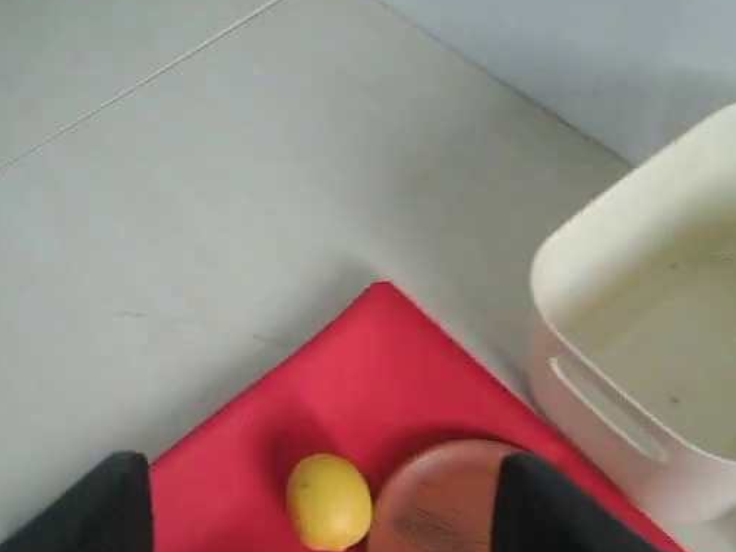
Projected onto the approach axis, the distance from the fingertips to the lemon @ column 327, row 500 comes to 29.8 centimeters.
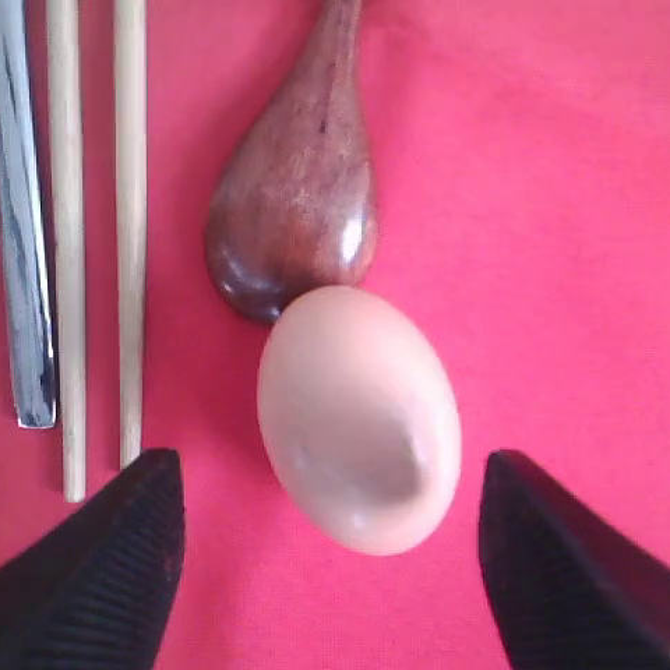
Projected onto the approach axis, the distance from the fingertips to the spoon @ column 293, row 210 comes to 5.2 centimeters.
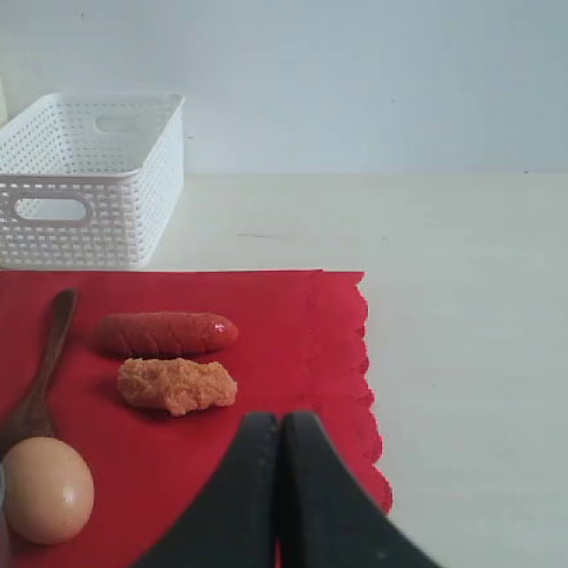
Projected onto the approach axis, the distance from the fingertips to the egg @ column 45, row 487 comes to 14.0 centimeters.
